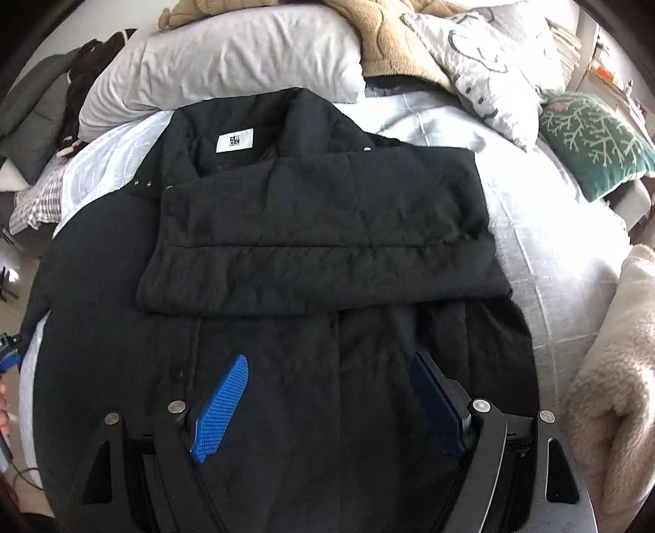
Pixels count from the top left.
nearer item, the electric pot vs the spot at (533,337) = no electric pot visible
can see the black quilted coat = yep
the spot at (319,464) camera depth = 5.9 inches
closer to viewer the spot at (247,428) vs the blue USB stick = not found
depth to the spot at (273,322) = 7.6 inches
